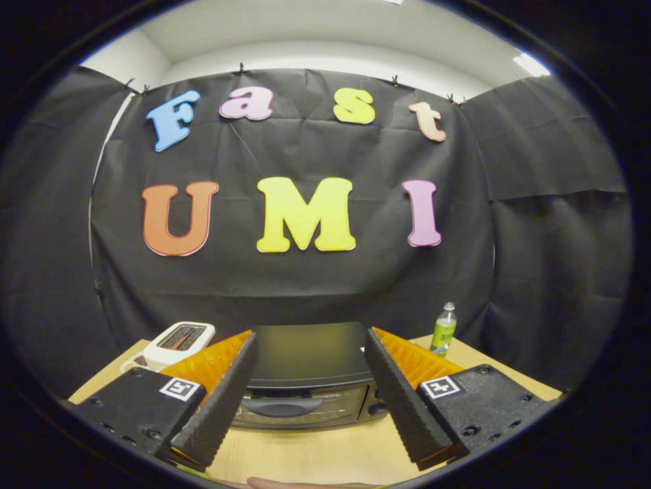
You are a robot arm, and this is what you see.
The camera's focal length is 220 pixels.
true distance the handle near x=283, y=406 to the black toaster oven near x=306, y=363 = 9.9 centimeters.
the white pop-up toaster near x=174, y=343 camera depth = 35.4 centimeters.
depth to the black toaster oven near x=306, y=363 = 30.5 centimeters.
